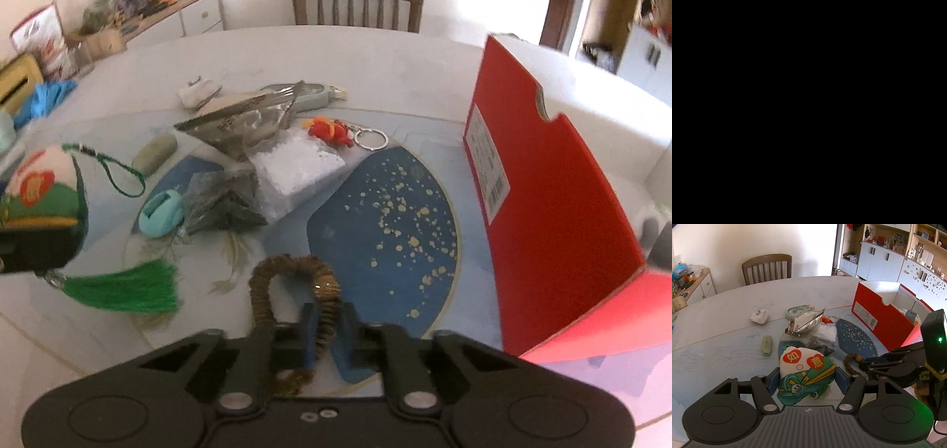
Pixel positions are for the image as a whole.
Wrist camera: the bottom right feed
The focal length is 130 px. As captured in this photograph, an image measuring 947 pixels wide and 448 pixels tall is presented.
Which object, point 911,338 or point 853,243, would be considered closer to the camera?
point 911,338

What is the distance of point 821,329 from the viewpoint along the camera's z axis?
30.8 centimetres

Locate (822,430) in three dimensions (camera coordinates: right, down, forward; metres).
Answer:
(0.006, 0.039, 0.045)

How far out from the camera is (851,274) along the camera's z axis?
2489mm

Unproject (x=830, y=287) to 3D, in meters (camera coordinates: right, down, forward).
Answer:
(0.095, -0.221, 0.517)

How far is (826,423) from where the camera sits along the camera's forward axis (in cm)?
4.9

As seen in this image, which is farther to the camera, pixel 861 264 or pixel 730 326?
pixel 861 264

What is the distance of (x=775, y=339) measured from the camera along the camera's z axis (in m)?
0.309

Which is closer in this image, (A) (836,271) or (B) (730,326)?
(B) (730,326)

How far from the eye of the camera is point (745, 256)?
33.67 inches

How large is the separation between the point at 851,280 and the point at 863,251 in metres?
2.091

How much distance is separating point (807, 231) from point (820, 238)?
0.161 m

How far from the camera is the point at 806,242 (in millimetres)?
974

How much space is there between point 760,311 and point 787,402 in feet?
0.926

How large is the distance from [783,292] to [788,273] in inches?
29.01

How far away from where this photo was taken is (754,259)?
2.767 ft

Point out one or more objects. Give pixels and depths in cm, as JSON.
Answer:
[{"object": "chair", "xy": [768, 259], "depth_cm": 91.0}, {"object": "white wad", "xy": [758, 317], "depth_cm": 32.8}, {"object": "green roll", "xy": [766, 344], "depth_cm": 27.8}, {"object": "foil packet", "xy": [804, 326], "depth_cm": 27.0}, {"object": "round table", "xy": [723, 306], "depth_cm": 39.8}]

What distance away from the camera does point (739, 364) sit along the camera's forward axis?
0.255 metres
